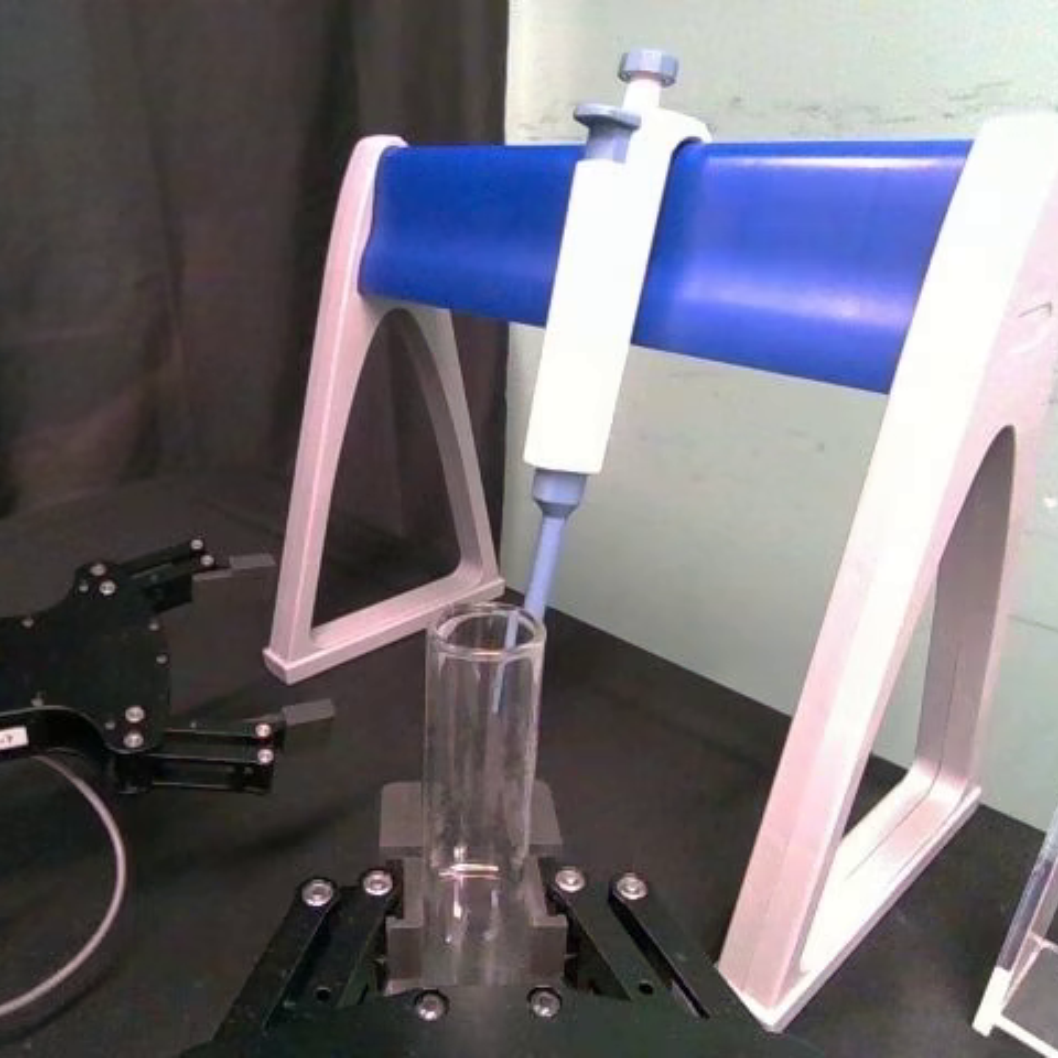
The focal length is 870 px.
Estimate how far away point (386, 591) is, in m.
0.578
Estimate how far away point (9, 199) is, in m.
0.625
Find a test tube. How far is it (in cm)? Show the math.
Pixel: (486, 871)
Opposite edges: (423, 792), (529, 797)
Size in the image = sqrt((529 - 423)^2 + (797 - 792)^2) = 106 px
Real size ≈ 1.7 cm
Distance from the camera = focal length * real size / size in the image = 870 * 1.7 / 106 = 14.0 cm
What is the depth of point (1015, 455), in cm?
26.0
